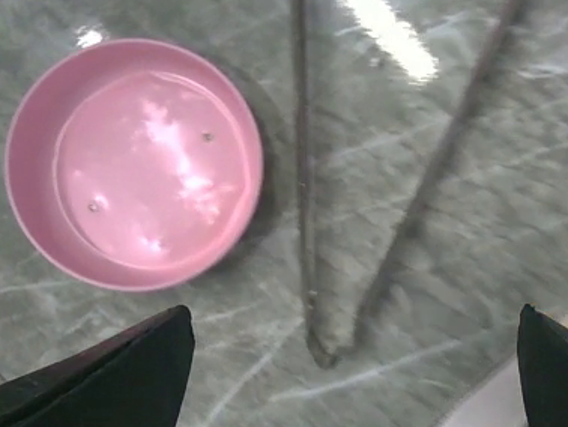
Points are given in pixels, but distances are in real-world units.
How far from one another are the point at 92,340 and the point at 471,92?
22.8cm

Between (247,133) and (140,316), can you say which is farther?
(140,316)

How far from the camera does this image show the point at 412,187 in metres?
0.279

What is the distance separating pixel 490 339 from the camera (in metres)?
0.275

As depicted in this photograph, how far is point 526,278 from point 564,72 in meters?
0.097

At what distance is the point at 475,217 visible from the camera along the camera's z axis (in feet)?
0.895

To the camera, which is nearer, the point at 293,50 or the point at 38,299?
the point at 293,50

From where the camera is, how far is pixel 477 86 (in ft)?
0.881

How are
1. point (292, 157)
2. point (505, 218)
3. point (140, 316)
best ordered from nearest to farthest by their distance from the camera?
point (505, 218)
point (292, 157)
point (140, 316)

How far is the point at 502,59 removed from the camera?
0.266 m

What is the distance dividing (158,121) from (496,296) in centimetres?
18.3

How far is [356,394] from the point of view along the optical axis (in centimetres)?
29.1

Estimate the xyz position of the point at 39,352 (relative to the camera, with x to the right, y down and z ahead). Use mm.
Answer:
(-127, 74, 328)

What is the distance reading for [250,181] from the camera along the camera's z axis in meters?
0.284

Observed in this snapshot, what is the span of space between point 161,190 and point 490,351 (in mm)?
177

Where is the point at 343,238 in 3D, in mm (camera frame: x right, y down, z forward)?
(29, 12, 288)

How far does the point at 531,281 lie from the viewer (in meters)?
0.269

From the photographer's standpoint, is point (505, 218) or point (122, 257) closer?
point (505, 218)

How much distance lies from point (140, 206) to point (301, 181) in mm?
78

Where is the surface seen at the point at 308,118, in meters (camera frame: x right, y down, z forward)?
(0.013, -0.045, 0.288)

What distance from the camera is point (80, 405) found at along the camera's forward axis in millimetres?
99

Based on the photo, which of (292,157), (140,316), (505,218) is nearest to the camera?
(505,218)

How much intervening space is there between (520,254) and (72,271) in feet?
0.674
